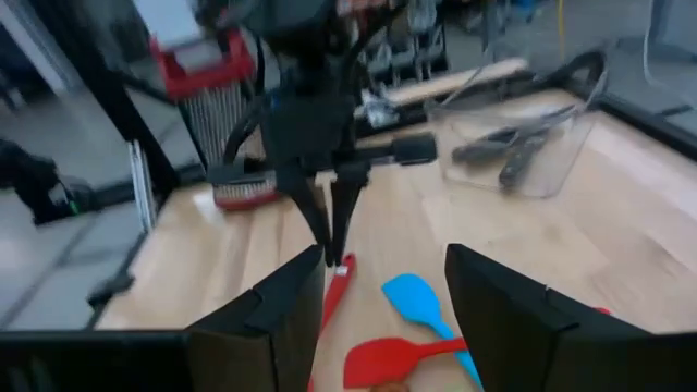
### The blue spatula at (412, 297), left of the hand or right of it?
Right

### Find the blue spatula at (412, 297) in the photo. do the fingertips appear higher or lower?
Higher

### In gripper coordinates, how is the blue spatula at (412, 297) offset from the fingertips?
4.8 centimeters right, 15.2 centimeters down, 18.8 centimeters forward

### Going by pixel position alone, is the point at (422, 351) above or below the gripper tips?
Below

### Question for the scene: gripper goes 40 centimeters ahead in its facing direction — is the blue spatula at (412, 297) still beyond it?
No

